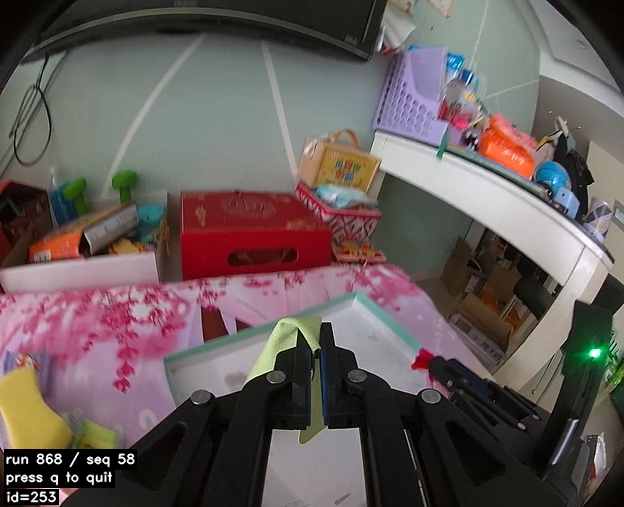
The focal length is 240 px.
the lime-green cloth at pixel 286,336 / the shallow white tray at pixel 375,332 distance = 25.6cm
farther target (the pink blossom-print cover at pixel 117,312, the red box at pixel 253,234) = The red box
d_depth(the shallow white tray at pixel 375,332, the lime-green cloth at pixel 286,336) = 22.5cm
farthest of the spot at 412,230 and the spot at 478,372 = The spot at 412,230
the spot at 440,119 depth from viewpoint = 45.5cm
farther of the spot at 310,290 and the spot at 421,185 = The spot at 421,185
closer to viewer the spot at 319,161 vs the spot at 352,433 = The spot at 352,433
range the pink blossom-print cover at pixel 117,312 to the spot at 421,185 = 68.9cm
